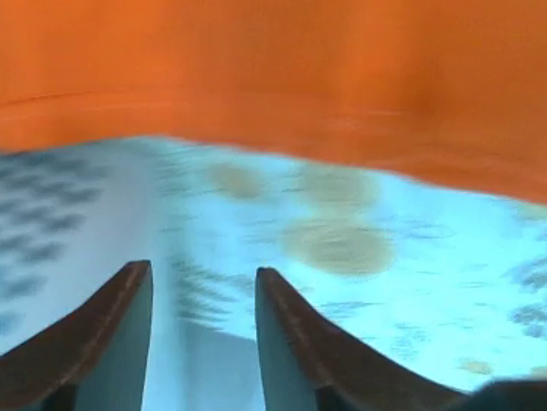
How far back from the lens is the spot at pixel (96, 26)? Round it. 18 centimeters
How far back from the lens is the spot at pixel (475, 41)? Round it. 16 centimeters
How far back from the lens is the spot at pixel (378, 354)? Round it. 9 centimeters
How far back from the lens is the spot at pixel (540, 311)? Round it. 26 centimeters
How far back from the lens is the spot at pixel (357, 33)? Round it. 17 centimeters
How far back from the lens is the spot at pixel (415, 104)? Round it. 18 centimeters
